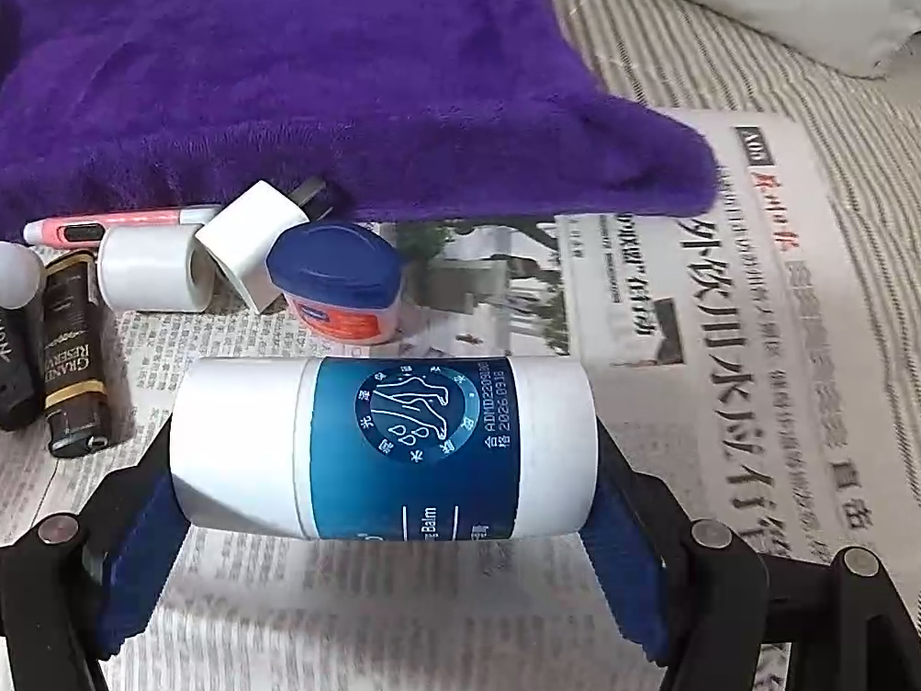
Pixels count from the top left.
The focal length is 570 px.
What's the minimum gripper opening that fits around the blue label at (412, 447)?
3.3 centimetres, roughly.

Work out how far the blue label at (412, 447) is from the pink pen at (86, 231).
It's about 15.9 centimetres.

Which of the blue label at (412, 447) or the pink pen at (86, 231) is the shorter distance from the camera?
Should be the blue label.

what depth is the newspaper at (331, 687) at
I'd estimate 10.8 centimetres.

